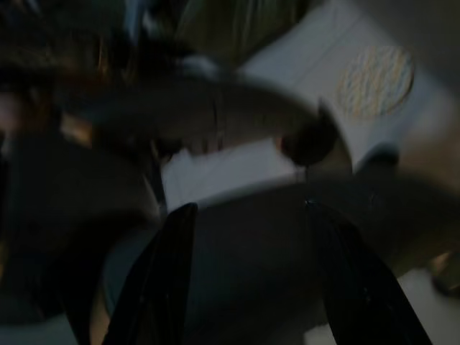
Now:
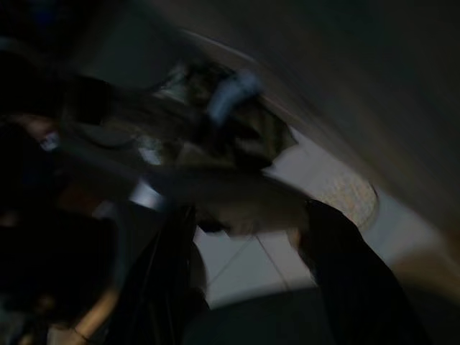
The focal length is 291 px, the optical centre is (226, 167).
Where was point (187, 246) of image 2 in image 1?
on the gripper
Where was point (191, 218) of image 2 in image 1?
on the gripper
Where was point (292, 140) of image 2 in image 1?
[320, 1]
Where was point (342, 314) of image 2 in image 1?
on the gripper
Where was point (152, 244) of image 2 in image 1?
on the gripper
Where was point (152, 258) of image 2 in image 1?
on the gripper
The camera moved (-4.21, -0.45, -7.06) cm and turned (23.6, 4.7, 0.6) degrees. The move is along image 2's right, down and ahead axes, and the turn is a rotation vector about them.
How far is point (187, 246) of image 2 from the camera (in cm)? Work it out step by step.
In image 1: it moves with the camera, so can't triangulate
Depth by eye: about 9.3 cm
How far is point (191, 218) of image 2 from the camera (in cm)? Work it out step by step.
In image 1: it moves with the camera, so can't triangulate
Depth by eye: about 10.5 cm
